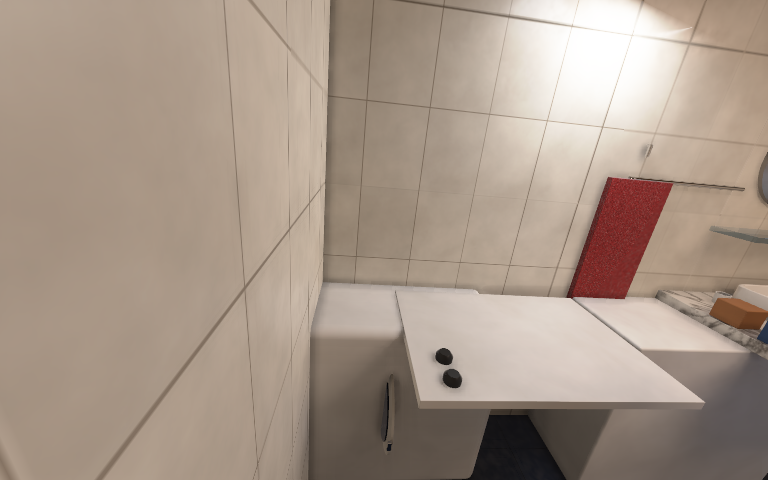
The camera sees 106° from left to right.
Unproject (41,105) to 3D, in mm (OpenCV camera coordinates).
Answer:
(-145, -57, 122)

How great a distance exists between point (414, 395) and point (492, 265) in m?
0.690

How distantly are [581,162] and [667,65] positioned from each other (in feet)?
1.524

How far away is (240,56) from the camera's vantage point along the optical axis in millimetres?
313

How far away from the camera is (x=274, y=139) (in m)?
0.457

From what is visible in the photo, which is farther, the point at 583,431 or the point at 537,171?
the point at 583,431

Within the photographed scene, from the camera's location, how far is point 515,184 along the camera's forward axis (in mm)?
1280

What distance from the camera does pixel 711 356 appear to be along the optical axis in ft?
3.801

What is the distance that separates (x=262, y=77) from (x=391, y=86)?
0.839m

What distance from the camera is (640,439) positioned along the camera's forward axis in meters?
1.300

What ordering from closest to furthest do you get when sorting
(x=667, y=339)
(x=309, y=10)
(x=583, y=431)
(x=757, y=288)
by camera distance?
1. (x=309, y=10)
2. (x=667, y=339)
3. (x=583, y=431)
4. (x=757, y=288)

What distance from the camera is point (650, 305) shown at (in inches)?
57.62

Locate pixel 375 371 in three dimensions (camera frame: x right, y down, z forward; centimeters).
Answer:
(-3.3, 50.8, 111.7)

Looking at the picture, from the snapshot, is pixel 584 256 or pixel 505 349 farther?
pixel 584 256

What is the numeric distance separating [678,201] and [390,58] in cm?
148.4

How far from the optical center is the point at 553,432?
154.8cm

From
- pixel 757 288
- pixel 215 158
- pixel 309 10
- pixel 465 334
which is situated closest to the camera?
pixel 215 158

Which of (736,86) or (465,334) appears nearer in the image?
(465,334)

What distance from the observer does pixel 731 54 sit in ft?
3.827

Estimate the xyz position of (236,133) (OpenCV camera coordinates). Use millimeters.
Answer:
(-161, -116, 316)

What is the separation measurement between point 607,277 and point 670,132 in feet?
2.273

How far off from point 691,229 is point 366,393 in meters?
1.740

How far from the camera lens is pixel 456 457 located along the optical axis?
4.335ft
